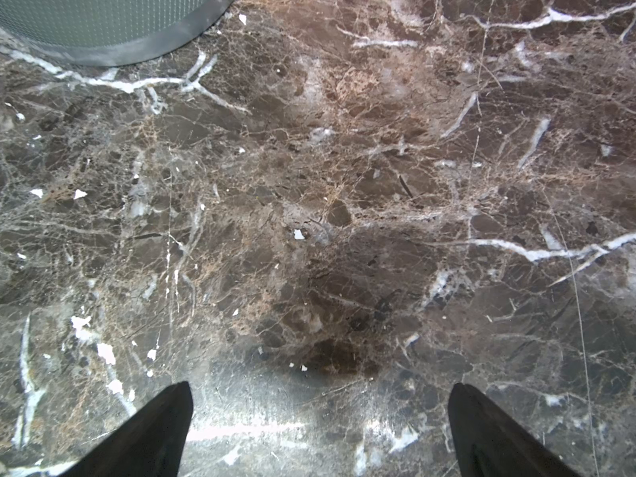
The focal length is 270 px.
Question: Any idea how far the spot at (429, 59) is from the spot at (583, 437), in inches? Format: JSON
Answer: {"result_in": 10.0}

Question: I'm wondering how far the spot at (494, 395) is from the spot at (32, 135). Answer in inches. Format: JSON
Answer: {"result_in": 13.6}

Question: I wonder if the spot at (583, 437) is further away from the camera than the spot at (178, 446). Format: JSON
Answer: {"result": true}

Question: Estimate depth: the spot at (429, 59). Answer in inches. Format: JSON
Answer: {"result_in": 7.9}

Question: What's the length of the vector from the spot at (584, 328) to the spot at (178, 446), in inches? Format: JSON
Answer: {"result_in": 9.2}

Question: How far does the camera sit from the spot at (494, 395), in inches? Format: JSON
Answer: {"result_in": 6.5}

